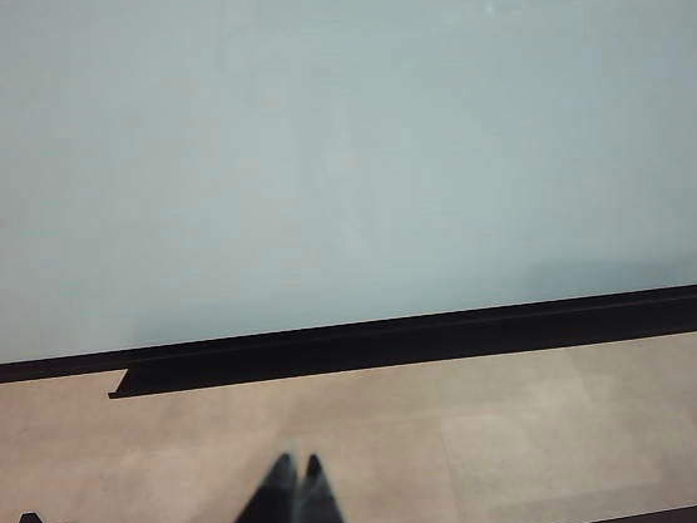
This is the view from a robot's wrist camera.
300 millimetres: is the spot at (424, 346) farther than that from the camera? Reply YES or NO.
YES
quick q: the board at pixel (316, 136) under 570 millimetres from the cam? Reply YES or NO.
YES
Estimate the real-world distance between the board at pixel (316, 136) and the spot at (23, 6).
about 160 millimetres
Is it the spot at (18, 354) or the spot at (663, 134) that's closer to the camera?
the spot at (663, 134)
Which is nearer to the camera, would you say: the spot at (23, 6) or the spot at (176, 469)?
the spot at (23, 6)
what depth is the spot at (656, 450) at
about 329 millimetres
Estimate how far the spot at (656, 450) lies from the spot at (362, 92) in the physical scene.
about 264 millimetres
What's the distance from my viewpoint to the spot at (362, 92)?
about 317 millimetres
